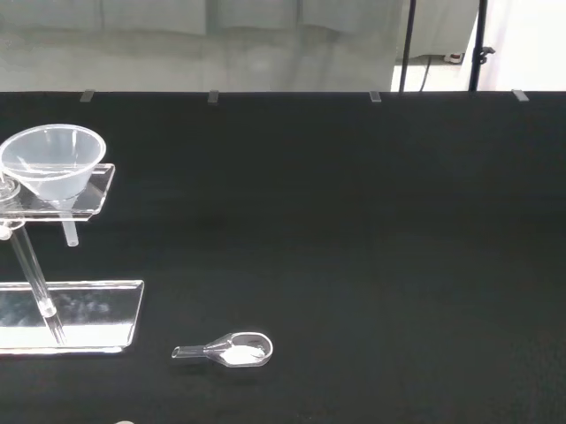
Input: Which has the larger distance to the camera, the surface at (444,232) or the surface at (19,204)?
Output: surface at (444,232)
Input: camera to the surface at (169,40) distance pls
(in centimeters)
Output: 136.8
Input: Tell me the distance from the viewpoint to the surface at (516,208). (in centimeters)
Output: 79.6
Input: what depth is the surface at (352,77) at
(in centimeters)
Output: 146.4
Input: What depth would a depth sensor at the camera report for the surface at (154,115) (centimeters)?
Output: 97.3
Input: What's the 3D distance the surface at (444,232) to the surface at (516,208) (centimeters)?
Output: 13.0
